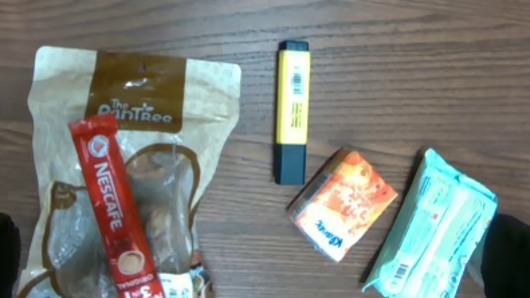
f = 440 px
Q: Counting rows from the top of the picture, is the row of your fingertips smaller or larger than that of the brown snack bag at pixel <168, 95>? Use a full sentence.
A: The row number is larger for the fingertips.
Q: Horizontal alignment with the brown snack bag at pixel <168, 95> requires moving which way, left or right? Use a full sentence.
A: Relative to the end effector, the brown snack bag at pixel <168, 95> falls on the left.
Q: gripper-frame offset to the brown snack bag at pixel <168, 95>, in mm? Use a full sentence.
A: You'd move 58 mm to the left, 82 mm down and 225 mm forward.
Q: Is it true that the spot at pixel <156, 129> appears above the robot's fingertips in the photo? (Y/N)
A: Y.
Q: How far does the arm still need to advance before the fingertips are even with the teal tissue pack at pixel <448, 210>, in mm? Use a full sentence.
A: Along where the gripper points, the separation between its tips and the teal tissue pack at pixel <448, 210> is 209 mm.
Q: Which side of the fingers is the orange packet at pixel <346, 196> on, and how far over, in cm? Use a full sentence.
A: Compared with the fingertips, the orange packet at pixel <346, 196> sits off to the side by 8.1 cm to the right.
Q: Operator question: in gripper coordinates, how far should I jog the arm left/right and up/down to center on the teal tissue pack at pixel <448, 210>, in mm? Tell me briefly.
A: Shift 170 mm to the right and 180 mm down.
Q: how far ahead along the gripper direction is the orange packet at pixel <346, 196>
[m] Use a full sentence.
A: The gripper's remaining advance to be level with the orange packet at pixel <346, 196> is 0.201 m.
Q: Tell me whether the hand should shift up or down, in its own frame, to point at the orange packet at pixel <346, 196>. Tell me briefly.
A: You'd move down.
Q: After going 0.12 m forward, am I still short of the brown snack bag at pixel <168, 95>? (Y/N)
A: Y.
